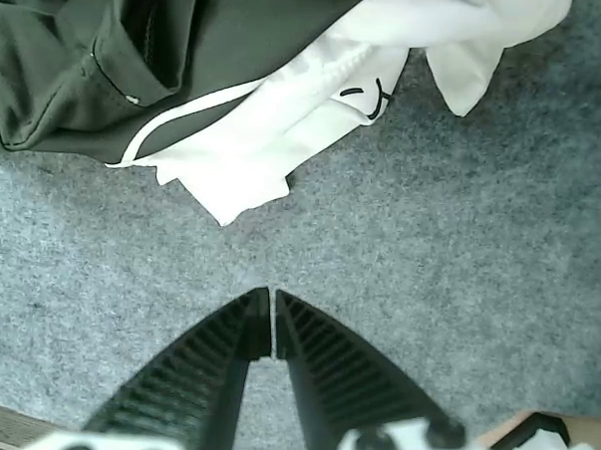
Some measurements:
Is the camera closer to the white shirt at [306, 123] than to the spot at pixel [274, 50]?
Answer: No.
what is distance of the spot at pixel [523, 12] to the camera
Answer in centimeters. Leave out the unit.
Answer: 16.0
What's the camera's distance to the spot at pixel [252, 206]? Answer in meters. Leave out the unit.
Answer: 0.211
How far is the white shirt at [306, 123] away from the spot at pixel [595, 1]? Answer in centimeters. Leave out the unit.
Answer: 12.7
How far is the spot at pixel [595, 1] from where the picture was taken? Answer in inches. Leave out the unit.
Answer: 7.2
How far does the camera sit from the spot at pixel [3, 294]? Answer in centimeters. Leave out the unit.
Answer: 26.5
